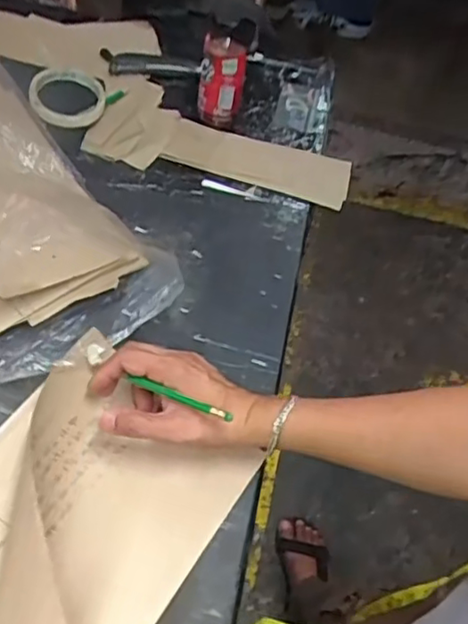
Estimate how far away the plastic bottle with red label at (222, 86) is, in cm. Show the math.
Edges: (228, 37), (215, 126)
Physical size ~ 11.8 cm
Size in pixels = sqrt((228 - 215)**2 + (126 - 37)**2) = 90 px
Focal length ~ 630 px
Depth = focal length * physical size / size in pixels = 630 * 11.8 / 90 = 82.6 cm
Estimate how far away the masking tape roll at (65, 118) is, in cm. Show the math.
Edges: (28, 98), (106, 98)
Physical size ~ 9.9 cm
Size in pixels = 106 - 28 = 78 px
Depth = focal length * physical size / size in pixels = 630 * 9.9 / 78 = 80.0 cm
